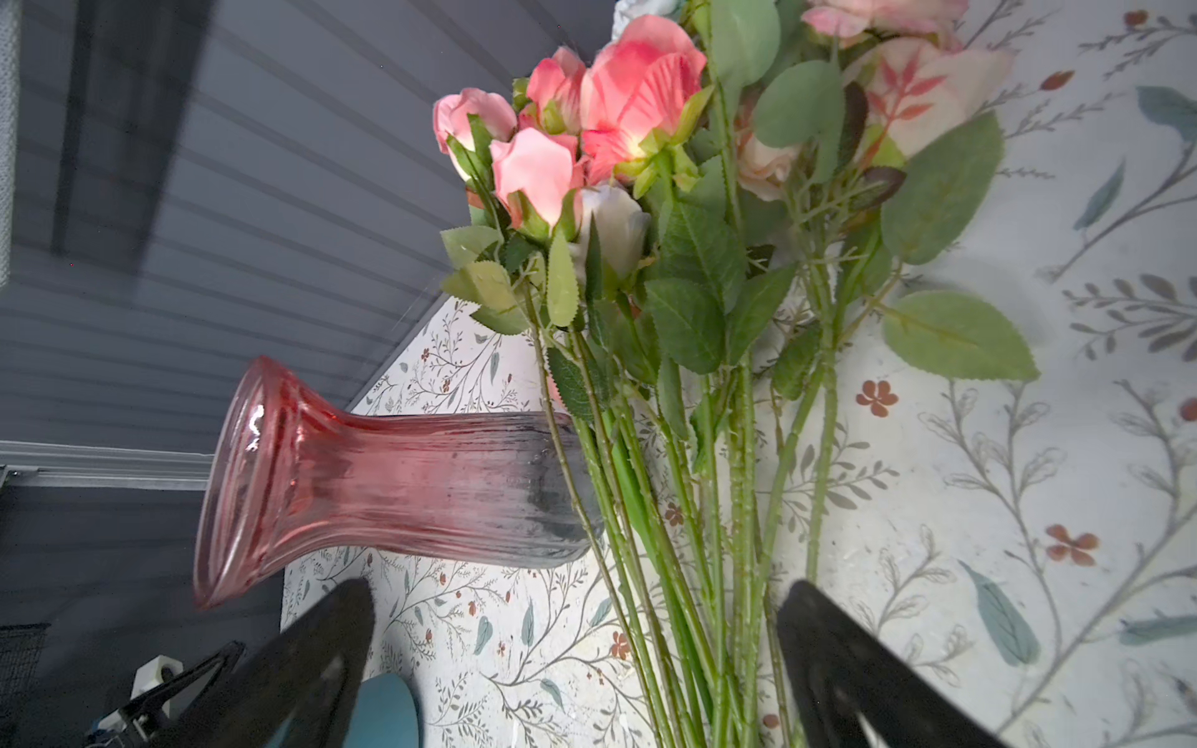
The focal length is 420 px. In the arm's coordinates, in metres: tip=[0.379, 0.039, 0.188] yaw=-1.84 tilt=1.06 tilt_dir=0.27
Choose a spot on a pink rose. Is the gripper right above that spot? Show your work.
Pink rose: at (642, 81)
Where the gripper would land: (800, 565)
Offset right in the picture: about 0.003 m
Offset up in the picture: about 0.205 m
Picture right, in the arm's axes = (cos(yaw), sin(yaw)) = (cos(-1.84), sin(-1.84)) = (-0.266, -0.964)
Picture up, in the arm's axes = (-sin(yaw), cos(yaw)) = (0.964, -0.266)
Move = offset right * picture right + offset up * picture up = 0.003 * (-0.266, -0.964) + 0.205 * (0.964, -0.266) = (0.197, -0.057) m
Goal = tip + move = (0.379, 0.039) + (0.197, -0.057) = (0.576, -0.018) m
Distance to move = sqrt(0.197^2 + (-0.057)^2) = 0.205 m
Lined up (within 0.02 m)? 0.205 >= 0.02, so no
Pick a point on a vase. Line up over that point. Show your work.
Vase: at (446, 487)
Where the gripper would land: (800, 565)
Offset right in the picture: about -0.136 m
Offset up in the picture: about 0.037 m
Picture right, in the arm's axes = (cos(yaw), sin(yaw)) = (cos(-1.84), sin(-1.84)) = (-0.266, -0.964)
Picture up, in the arm's axes = (-sin(yaw), cos(yaw)) = (0.964, -0.266)
Move = offset right * picture right + offset up * picture up = -0.136 * (-0.266, -0.964) + 0.037 * (0.964, -0.266) = (0.072, 0.121) m
Goal = tip + move = (0.379, 0.039) + (0.072, 0.121) = (0.451, 0.160) m
Distance to move = sqrt(0.072^2 + 0.121^2) = 0.141 m
Lined up before the move (within 0.02 m)? 0.141 >= 0.02, so no
